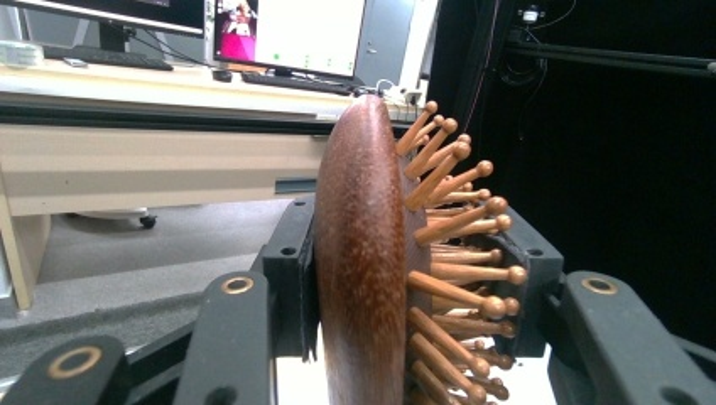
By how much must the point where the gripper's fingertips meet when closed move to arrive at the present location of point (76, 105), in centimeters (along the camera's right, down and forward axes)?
(-60.3, -21.2, 65.2)

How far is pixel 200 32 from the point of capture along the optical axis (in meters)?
1.406

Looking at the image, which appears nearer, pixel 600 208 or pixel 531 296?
pixel 531 296

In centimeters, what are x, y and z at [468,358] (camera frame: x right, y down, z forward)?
(2.4, 3.4, 7.9)

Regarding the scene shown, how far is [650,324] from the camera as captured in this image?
2.41 inches

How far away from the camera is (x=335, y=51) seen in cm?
161.0

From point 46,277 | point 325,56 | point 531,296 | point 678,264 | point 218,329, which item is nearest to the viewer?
point 218,329

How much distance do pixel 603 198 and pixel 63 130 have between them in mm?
1596

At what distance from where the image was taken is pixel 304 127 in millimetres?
1041

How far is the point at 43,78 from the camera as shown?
912 mm

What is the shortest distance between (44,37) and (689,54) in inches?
87.16

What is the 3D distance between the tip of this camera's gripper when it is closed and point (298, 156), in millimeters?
1331

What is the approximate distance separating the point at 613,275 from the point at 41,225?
200.9cm

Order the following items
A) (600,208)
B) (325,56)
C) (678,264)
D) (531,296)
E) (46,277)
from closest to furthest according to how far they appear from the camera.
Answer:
(531,296) → (678,264) → (600,208) → (46,277) → (325,56)

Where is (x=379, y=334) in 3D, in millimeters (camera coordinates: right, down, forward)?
(4, 24, 67)

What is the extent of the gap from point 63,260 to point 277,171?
0.880 metres

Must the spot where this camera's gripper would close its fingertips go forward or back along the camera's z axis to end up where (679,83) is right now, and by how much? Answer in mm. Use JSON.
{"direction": "forward", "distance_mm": 799}

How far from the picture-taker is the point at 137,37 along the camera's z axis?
1418mm

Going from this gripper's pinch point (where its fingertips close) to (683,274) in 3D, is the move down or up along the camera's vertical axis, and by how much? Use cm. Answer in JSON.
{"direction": "down", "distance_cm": 18.4}

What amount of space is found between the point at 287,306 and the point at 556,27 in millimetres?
1382

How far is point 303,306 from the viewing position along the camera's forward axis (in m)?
0.080

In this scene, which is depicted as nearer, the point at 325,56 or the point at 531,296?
the point at 531,296

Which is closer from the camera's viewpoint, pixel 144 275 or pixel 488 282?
pixel 488 282

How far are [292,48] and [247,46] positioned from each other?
0.186 m

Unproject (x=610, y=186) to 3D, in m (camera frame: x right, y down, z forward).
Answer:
(0.763, -0.049, 1.103)

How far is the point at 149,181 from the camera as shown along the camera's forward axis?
119.7cm

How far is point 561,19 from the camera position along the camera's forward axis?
1145 millimetres
